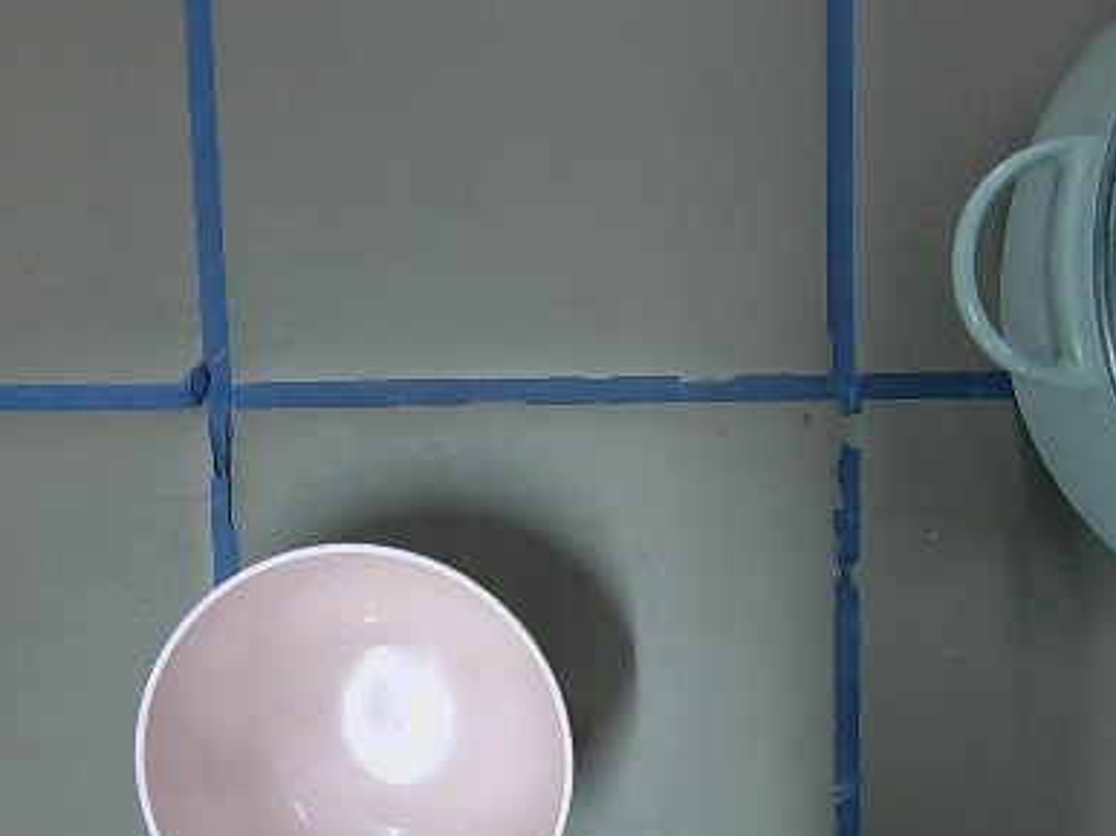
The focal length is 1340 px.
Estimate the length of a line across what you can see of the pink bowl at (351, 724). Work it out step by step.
Real span ≈ 14.6 cm
Opposite edges: (137, 760), (571, 760)
Span in pixels = 571 - 137 = 434 px
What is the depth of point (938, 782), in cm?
52.1
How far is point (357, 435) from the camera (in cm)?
51.4
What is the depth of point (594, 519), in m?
0.515
